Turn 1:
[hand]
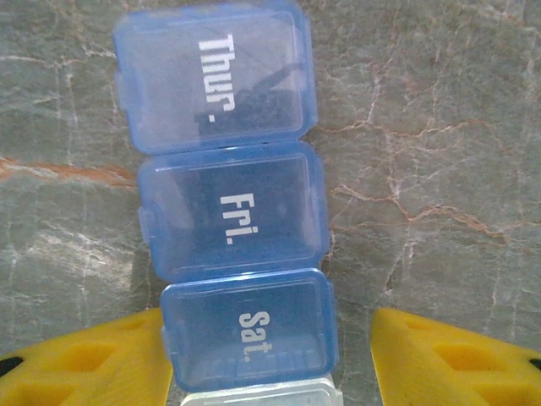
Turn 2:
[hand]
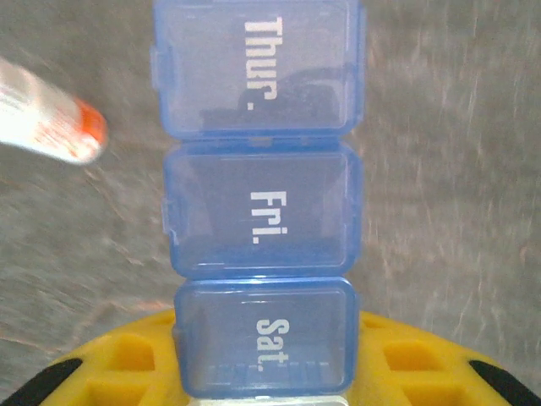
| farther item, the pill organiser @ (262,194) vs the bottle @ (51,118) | bottle |
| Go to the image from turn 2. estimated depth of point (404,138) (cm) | 21 |
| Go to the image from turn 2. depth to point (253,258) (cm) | 7 |
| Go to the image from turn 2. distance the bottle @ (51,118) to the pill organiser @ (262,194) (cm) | 19 |
